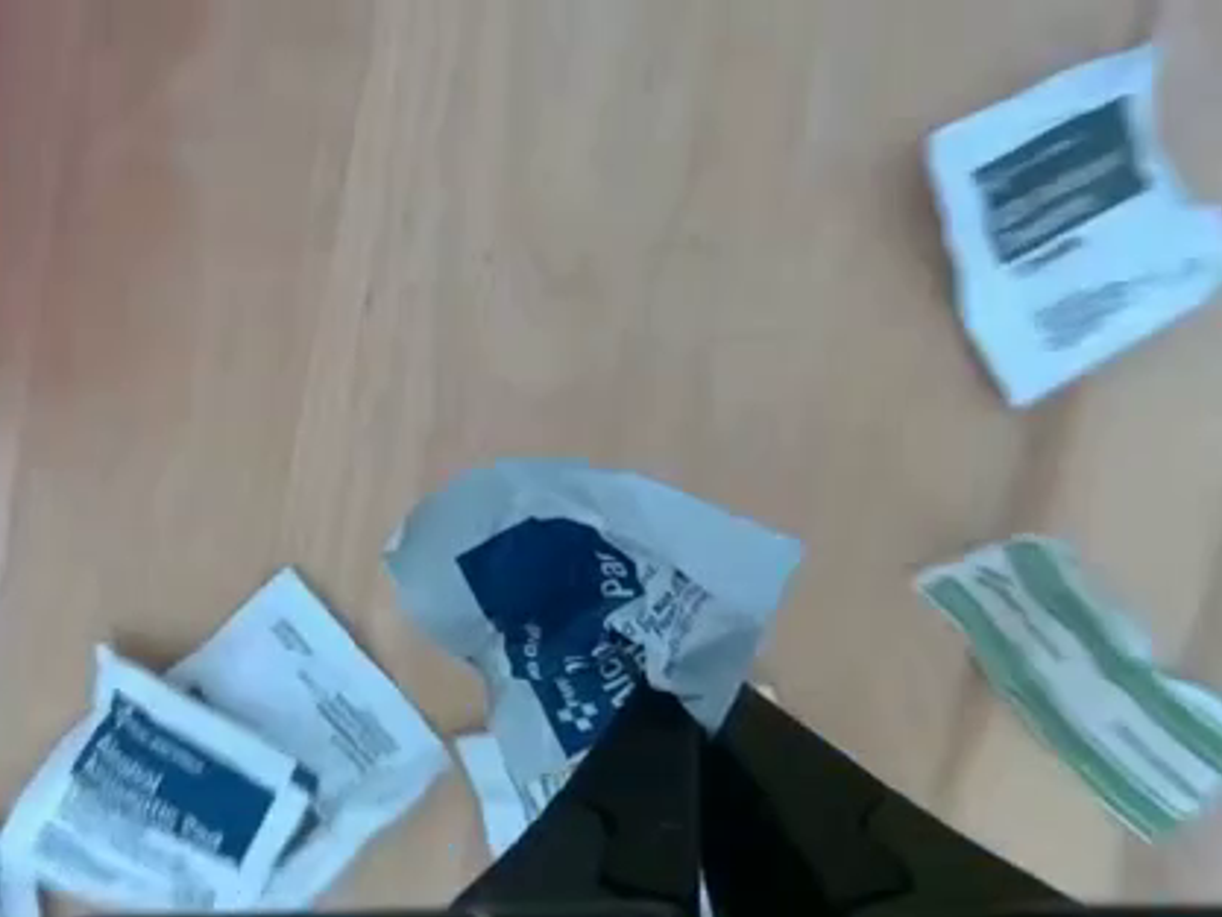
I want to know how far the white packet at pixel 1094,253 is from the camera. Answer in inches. The camera is 7.1 inches from the white packet at pixel 1094,253.
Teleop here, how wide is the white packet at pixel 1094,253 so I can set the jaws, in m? 0.048 metres, roughly.
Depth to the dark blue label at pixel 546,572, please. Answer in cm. It's 10.7 centimetres away.
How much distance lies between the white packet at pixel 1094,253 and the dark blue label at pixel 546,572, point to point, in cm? My estimate is 13.9 centimetres.
